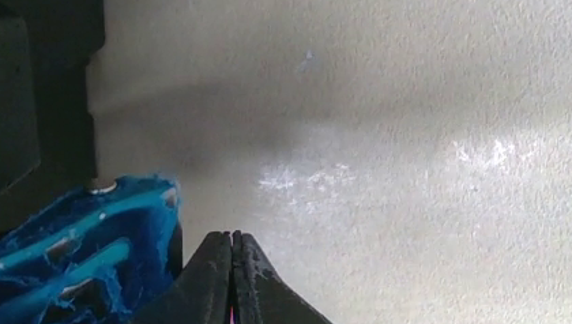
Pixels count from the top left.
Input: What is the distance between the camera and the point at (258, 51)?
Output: 0.179 m
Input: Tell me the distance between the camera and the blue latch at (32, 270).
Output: 0.099 m
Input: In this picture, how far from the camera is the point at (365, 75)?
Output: 0.175 m
